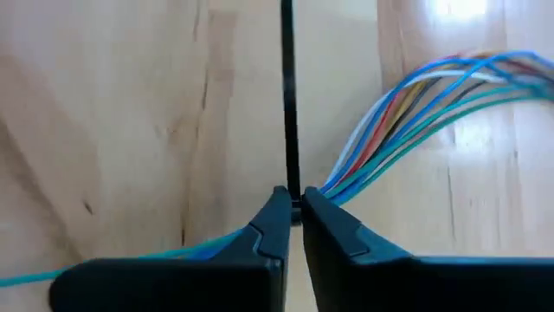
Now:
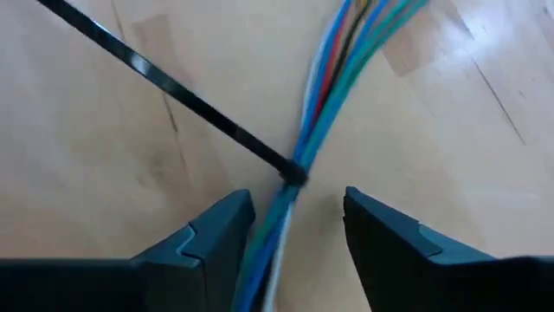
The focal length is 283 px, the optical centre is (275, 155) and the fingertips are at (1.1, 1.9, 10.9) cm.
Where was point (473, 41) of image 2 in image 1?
[455, 149]
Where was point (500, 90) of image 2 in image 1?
[456, 195]
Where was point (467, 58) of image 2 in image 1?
[444, 160]
